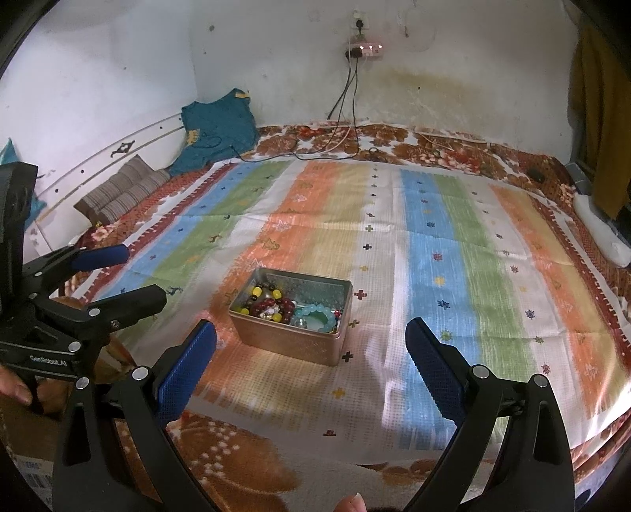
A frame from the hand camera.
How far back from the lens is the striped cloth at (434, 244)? Roughly 17.5 inches.
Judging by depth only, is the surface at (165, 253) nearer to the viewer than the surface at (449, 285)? No.
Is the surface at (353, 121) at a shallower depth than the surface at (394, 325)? No.
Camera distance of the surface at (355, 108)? Roughly 38.9 inches.
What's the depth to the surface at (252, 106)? Roughly 43.8 inches.
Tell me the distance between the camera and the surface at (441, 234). Roughly 18.7 inches.
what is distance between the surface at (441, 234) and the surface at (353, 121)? Roughly 32.6 inches.
